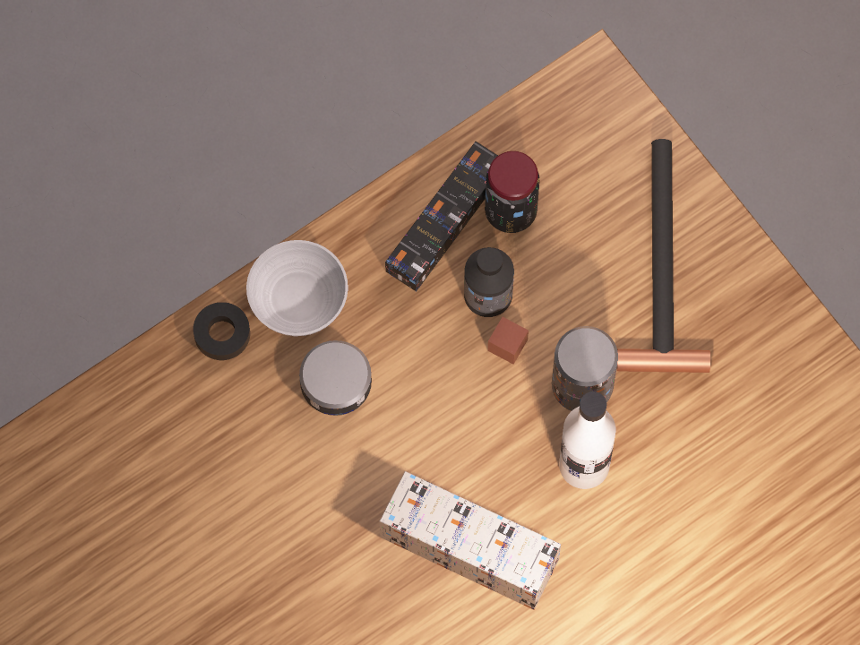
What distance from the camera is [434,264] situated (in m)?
4.039

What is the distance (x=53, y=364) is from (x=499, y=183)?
44.83 inches

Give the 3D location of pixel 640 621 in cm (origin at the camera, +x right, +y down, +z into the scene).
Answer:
(24.4, 34.7, 390.6)

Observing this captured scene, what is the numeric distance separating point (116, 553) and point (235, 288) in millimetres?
355

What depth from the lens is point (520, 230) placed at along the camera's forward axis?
159.71 inches

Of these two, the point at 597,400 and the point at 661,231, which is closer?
the point at 597,400

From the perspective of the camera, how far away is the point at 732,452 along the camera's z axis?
397.4 cm

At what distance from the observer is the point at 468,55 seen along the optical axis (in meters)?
5.042

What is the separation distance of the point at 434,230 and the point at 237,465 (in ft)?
1.206

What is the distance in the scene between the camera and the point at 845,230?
4949 millimetres

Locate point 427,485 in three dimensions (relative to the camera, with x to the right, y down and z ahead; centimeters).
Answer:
(-0.3, 18.8, 388.7)

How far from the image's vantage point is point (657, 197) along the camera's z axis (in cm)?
405.5

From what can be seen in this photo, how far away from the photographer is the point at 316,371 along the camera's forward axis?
13.026 feet

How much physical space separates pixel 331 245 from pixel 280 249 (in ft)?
0.225

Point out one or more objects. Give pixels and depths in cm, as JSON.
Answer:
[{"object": "can", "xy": [335, 377], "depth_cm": 396.8}, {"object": "box", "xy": [469, 540], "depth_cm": 386.5}]

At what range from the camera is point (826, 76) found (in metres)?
5.031

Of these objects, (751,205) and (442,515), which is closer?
(442,515)

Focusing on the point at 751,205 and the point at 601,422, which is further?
the point at 751,205
